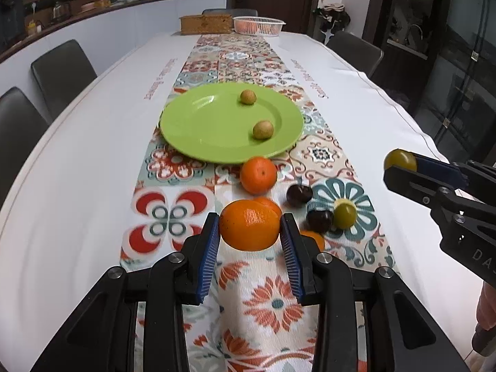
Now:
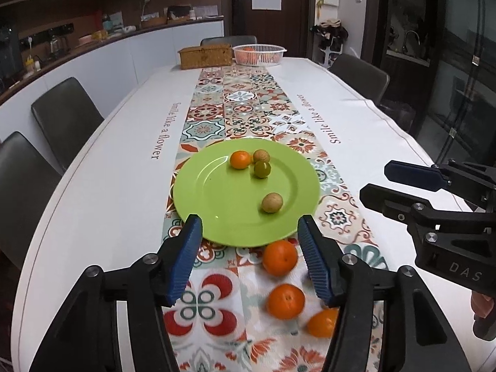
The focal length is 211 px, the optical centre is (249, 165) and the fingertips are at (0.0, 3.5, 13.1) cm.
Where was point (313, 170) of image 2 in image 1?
[299, 113]
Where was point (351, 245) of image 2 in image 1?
[333, 179]
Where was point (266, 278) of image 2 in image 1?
[243, 196]
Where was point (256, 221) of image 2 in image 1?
[238, 145]
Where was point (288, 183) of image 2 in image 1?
[272, 118]
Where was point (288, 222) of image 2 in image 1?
[268, 147]
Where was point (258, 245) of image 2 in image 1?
[237, 162]
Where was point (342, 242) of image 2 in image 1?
[323, 174]
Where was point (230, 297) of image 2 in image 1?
[203, 214]
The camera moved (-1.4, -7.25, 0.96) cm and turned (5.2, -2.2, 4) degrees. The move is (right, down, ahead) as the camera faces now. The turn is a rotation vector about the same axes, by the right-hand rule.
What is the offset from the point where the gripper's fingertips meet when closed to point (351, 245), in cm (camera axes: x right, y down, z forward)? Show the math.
In image 1: (333, 179)
Lens distortion: too large to triangulate
Depth: about 24.0 cm
Right of the camera: about 13.4 cm
Down from the camera: about 10.6 cm
From the fingertips = (right, down, depth) - fingertips = (13.4, 10.6, 24.0) - (0.0, 3.5, 13.1) = (13.4, 7.1, 10.9) cm
Between the fingers? no
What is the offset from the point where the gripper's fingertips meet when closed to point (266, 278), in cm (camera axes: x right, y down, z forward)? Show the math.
In image 1: (243, 196)
Lens distortion: too large to triangulate
Depth: about 21.5 cm
Right of the camera: about 1.9 cm
Down from the camera: about 12.9 cm
From the fingertips = (right, down, depth) - fingertips = (1.9, 12.9, 21.5) - (0.0, 3.5, 13.1) = (1.9, 9.4, 8.4) cm
Between the fingers? no
